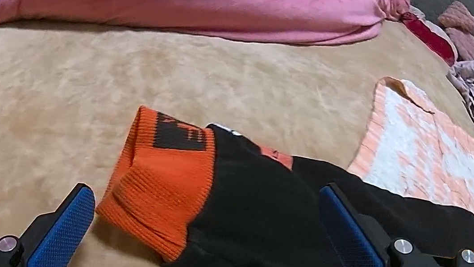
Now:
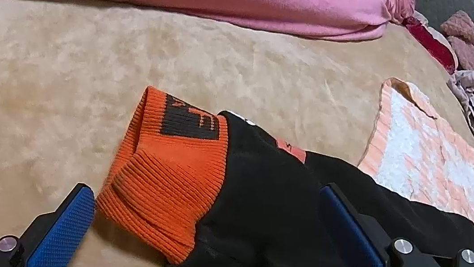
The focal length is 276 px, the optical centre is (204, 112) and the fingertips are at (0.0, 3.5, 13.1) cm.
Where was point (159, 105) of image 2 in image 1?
[151, 122]
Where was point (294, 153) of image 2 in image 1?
[280, 159]
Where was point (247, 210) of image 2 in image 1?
[234, 213]
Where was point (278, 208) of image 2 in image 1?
[265, 210]
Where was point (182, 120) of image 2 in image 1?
[172, 134]
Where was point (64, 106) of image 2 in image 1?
[68, 128]
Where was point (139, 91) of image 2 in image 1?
[134, 110]
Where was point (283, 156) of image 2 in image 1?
[268, 162]
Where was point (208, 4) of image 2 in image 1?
[199, 21]
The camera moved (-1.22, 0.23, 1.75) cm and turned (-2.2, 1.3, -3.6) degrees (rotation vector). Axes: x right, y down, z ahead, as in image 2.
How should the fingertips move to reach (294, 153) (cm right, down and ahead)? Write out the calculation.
Match in image 1: (280, 159)
Lens distortion: too large to triangulate
Depth by eye ≈ 18.8 cm
Right of the camera ≈ 6.5 cm
Down from the camera ≈ 3.0 cm
Offset = (right, down, depth) - fingertips = (6.5, 3.0, 18.8) - (0.0, 3.5, 13.1) = (6.5, -0.5, 5.7) cm
Between the fingers? no
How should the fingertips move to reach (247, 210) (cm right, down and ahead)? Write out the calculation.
Match in image 1: (234, 213)
Lens distortion: small
Corrected for the turn = (234, 213) rotated by (2.2, -1.3, 3.6) degrees = (221, 202)
Shift in x = 221 - 247 = -26 px
Pixels from centre = 221 - 204 = 17 px
Depth = (focal length * move right - pixels from centre * move ahead) / shift = (276 * (-1.22) - 17 * 1.75) / (-26) = (-336.72 - 29.75) / (-26) = -366.47 / (-26) = 14.1 cm
Right of the camera ≈ 2.3 cm
Down from the camera ≈ 5.3 cm
Offset = (right, down, depth) - fingertips = (2.3, 5.3, 14.1) - (0.0, 3.5, 13.1) = (2.3, 1.8, 1.0) cm
Between the fingers? no
